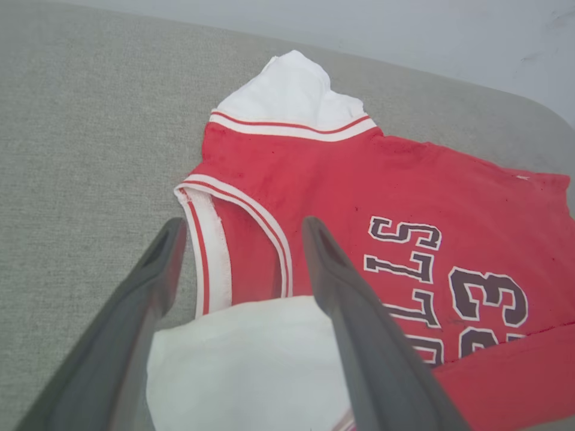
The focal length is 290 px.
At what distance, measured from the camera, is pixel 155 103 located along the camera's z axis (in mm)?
255

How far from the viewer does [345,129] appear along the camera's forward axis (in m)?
0.295

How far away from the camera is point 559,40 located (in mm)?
665

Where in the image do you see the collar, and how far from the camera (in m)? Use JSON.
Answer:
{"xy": [209, 251], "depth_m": 0.199}

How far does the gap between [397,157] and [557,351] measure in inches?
8.41

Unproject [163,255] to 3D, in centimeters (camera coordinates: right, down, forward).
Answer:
(-3.5, 1.1, 7.9)

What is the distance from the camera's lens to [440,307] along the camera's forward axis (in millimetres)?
249

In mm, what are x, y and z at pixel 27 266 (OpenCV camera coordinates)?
(-157, 31, 160)

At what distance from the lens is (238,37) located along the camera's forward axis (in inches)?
14.85

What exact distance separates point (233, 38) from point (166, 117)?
0.643 feet

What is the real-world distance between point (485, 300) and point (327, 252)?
0.801 feet

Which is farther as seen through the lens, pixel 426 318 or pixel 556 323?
pixel 556 323

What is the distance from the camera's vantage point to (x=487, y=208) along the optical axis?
0.322 metres

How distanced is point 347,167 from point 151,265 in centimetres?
22.9

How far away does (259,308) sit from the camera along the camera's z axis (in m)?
0.183

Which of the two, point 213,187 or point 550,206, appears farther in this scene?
point 550,206

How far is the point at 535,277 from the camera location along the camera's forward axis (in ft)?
0.969

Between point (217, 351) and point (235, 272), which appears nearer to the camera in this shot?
point (217, 351)
